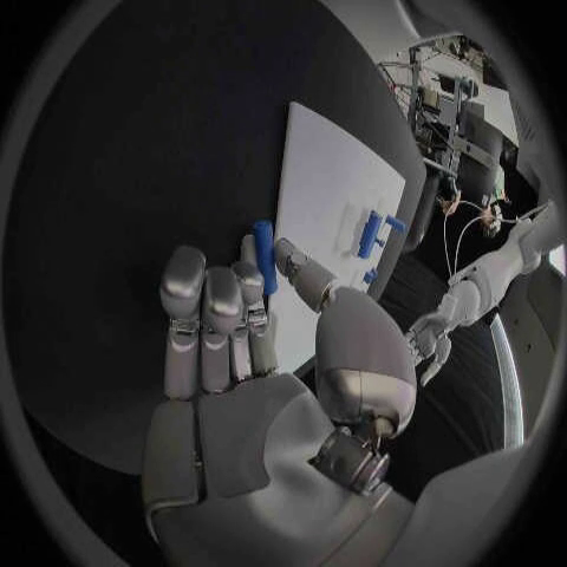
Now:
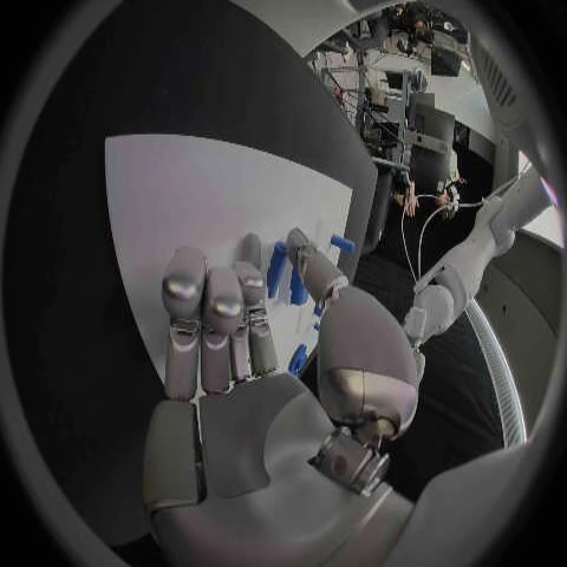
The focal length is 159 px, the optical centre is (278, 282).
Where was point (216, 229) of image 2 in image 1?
[333, 180]
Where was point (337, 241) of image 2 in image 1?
[389, 220]
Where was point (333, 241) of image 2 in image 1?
[386, 219]
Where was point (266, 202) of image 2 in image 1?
[357, 174]
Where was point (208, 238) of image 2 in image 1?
[328, 184]
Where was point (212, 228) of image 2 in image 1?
[331, 178]
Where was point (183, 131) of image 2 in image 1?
[326, 114]
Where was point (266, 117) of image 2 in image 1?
[363, 118]
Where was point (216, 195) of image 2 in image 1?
[337, 159]
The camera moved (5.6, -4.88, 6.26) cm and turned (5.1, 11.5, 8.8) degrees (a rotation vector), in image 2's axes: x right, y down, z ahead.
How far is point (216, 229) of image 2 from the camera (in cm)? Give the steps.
In image 1: (333, 180)
Lens distortion: too large to triangulate
Depth by eye: about 10.2 cm
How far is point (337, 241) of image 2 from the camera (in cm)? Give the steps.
In image 1: (389, 220)
Lens distortion: too large to triangulate
Depth by eye: about 25.2 cm
